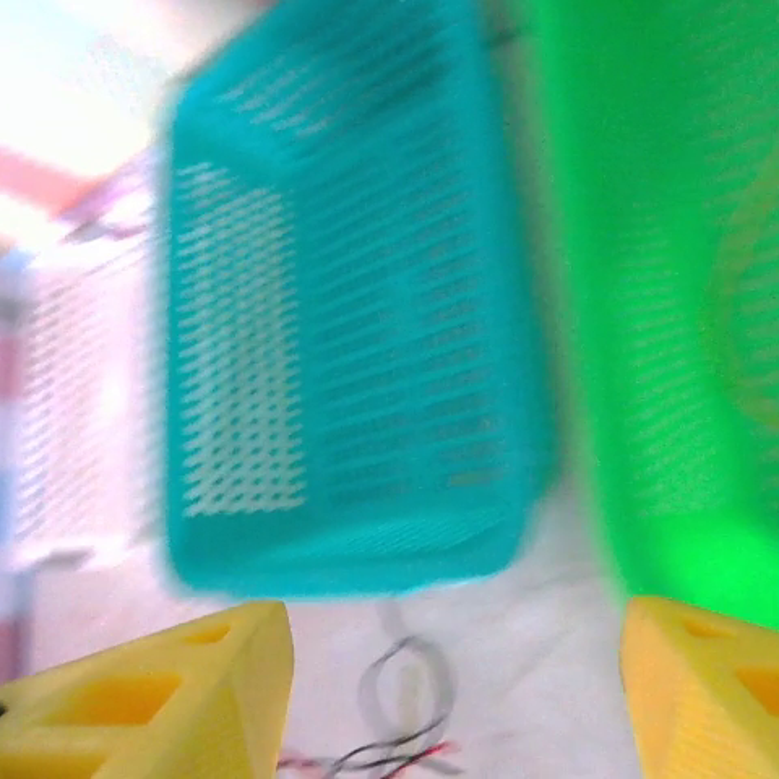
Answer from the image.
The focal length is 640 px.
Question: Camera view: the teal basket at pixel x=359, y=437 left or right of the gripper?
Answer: left

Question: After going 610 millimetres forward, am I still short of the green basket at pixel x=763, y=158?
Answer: no

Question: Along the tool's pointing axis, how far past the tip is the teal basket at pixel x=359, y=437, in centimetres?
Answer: 31.1 centimetres

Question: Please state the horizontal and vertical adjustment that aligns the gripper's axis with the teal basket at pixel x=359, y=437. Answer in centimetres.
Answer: left 6.1 centimetres / down 14.9 centimetres

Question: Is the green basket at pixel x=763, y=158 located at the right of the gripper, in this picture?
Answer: yes

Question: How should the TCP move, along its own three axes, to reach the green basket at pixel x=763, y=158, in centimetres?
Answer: right 15.2 centimetres / up 3.9 centimetres / forward 25.7 centimetres

